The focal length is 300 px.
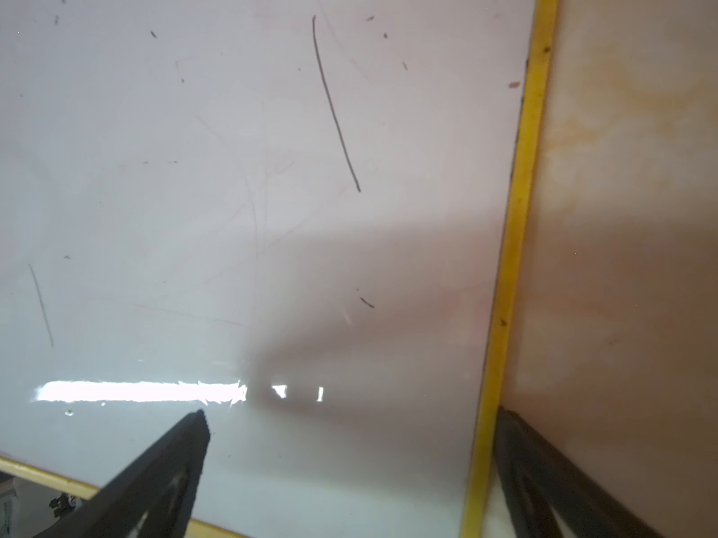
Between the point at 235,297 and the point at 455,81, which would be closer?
the point at 455,81

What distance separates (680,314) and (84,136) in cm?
20.4

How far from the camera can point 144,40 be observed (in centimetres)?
11.0

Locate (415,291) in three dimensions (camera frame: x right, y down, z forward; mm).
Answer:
(19, 7, 104)

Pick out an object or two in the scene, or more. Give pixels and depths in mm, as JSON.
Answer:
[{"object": "whiteboard", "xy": [193, 187], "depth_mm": 114}]

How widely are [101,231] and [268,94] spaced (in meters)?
0.085

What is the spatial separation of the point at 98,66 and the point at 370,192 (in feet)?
0.393

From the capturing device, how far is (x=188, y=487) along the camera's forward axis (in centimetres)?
8.8

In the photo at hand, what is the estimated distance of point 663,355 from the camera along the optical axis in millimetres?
81

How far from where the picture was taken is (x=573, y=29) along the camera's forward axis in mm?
87

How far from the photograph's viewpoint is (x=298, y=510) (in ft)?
0.403

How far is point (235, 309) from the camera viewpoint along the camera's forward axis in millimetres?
117

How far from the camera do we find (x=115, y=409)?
0.120m

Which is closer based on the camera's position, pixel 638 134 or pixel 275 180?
pixel 638 134

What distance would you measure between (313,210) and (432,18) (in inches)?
2.69

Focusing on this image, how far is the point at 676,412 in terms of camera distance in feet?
0.262

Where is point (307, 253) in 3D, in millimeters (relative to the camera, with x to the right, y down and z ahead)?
(-19, -5, 108)
